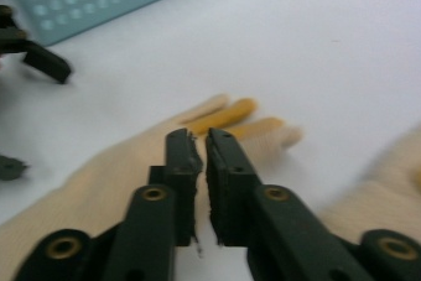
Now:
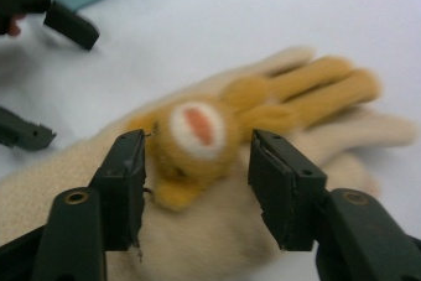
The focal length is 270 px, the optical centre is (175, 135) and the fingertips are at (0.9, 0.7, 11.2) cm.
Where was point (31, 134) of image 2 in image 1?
[6, 167]
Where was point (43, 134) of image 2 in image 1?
[17, 166]
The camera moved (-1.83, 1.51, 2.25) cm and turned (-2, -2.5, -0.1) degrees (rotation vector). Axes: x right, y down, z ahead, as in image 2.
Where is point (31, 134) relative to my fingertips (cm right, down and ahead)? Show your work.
Match in image 1: (6, 167)
Lens distortion: small
Without the rotation = (6, 167) rotated by (2, 2.5, 0.1) degrees = (22, 157)
Parallax in y = 157 - 134 = 23 px
Pixels from centre = 157 - 135 = 22 px
Depth = (focal length * move down - pixels from centre * move ahead) / parallax = (270 * 1.51 - 22 * 2.25) / 23 = (407.7 - 49.5) / 23 = 358.2 / 23 = 15.6 cm
Right of the camera = (x - centre x) * depth / focal length = (31 - 175) * 15.6 / 270 = -8.3 cm
Down from the camera = (y - centre y) * depth / focal length = (134 - 135) * 15.6 / 270 = -0.1 cm
From the fingertips = (right, down, depth) - fingertips = (-8.3, -0.1, 15.6) - (0.9, 0.7, 11.2) = (-9.2, -0.8, 4.4) cm
Would closing now pinch that exact spot? no
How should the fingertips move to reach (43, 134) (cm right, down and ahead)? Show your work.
Match in image 1: (17, 166)
Lens distortion: small
Without the rotation = (17, 166) rotated by (2, 2.5, 0.1) degrees = (33, 156)
Parallax in y = 156 - 134 = 22 px
Pixels from centre = 156 - 135 = 21 px
Depth = (focal length * move down - pixels from centre * move ahead) / parallax = (270 * 1.51 - 21 * 2.25) / 22 = (407.7 - 47.25) / 22 = 360.45 / 22 = 16.4 cm
Right of the camera = (x - centre x) * depth / focal length = (43 - 175) * 16.4 / 270 = -8.0 cm
Down from the camera = (y - centre y) * depth / focal length = (134 - 135) * 16.4 / 270 = -0.1 cm
From the fingertips = (right, down, depth) - fingertips = (-8.0, -0.1, 16.4) - (0.9, 0.7, 11.2) = (-8.9, -0.8, 5.2) cm
Would closing now pinch that exact spot? no
